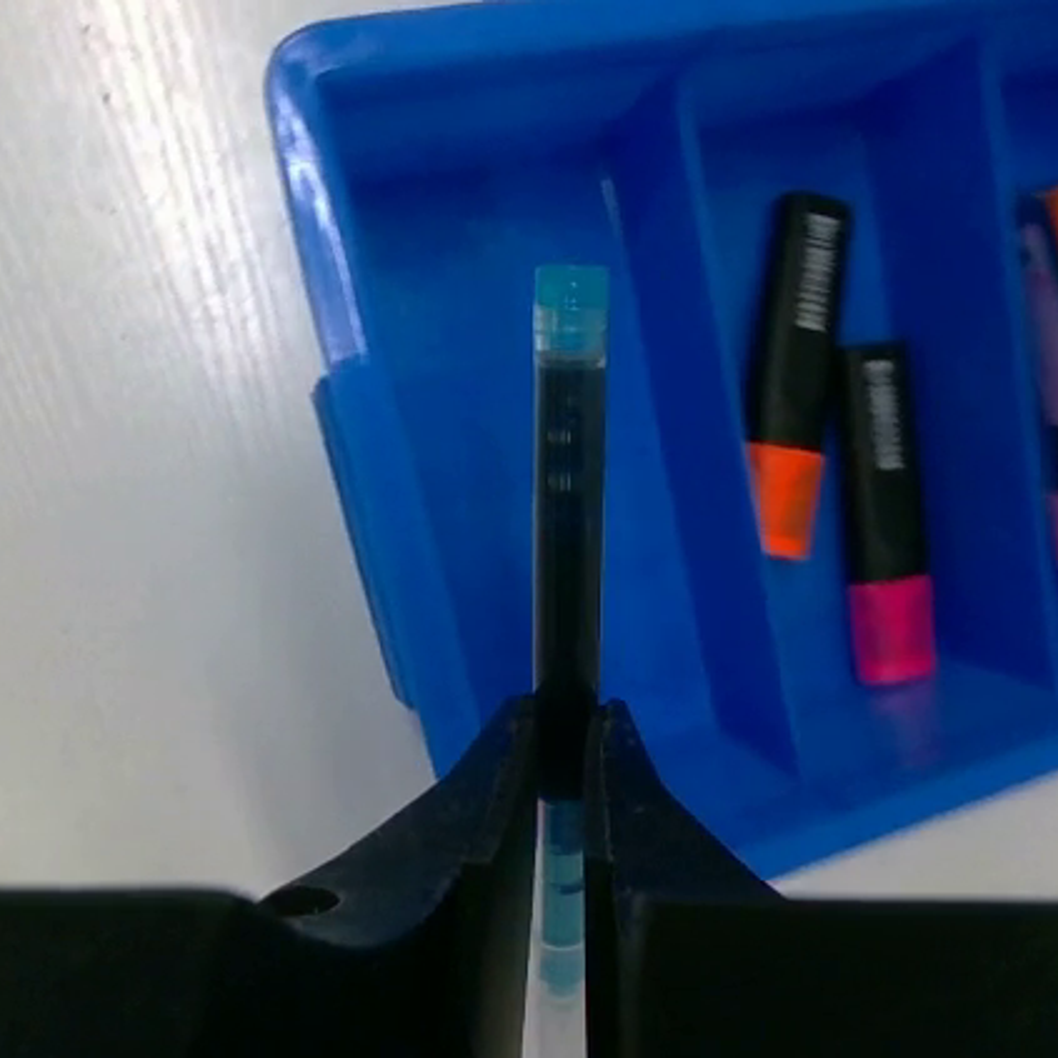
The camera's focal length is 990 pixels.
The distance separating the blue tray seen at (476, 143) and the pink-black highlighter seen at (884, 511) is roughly 6.2 inches.
